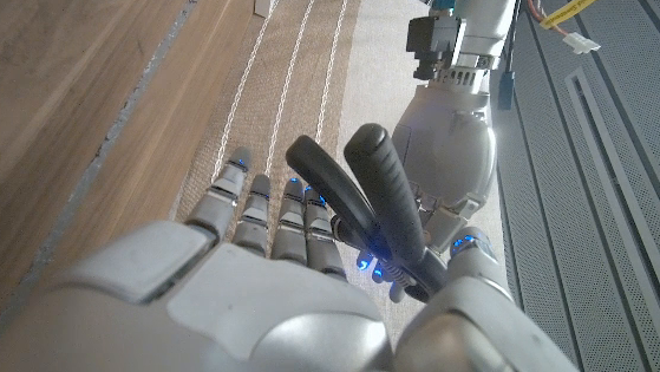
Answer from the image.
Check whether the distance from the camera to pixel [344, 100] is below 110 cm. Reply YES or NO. YES.
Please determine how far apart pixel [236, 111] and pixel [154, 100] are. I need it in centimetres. 29.6
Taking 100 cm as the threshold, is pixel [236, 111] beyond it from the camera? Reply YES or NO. NO.
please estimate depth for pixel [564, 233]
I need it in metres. 1.203
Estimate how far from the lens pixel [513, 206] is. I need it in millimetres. 1402
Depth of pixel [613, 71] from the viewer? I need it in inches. 47.0
